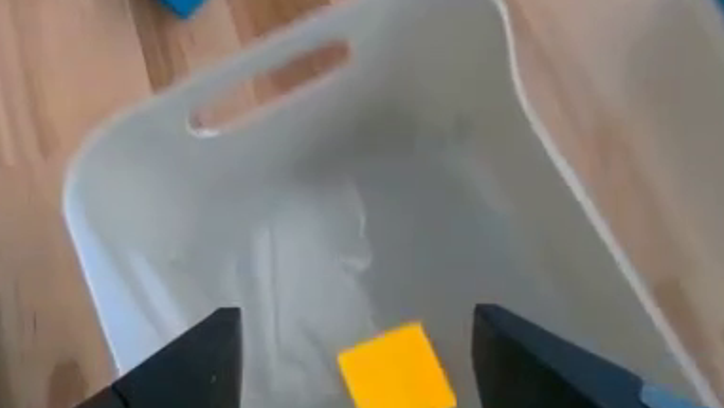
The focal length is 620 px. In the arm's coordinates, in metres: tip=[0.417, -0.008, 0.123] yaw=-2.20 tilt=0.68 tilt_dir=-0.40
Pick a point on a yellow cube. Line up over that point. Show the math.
Yellow cube: pixel (398, 380)
Going straight down, the gripper lands at: (390, 370)
Offset right in the image ≈ 0.002 m
Offset up in the image ≈ -0.003 m
Image right, in the arm's axes = (cos(yaw), sin(yaw)) = (cos(-2.20), sin(-2.20)) = (-0.589, -0.808)
Image up, in the arm's axes = (-sin(yaw), cos(yaw)) = (0.808, -0.589)
Move = offset right · image right + offset up · image up = 0.002 · (-0.589, -0.808) + (-0.003) · (0.808, -0.589) = (-0.004, 0.000) m
Target = tip + move = (0.417, -0.008) + (-0.004, 0.000) = (0.413, -0.008) m
Distance to move = √((-0.004)² + 0.000²) = 0.004 m
Lined up before moving (within 0.02 m)? 0.004 < 0.02, so yes
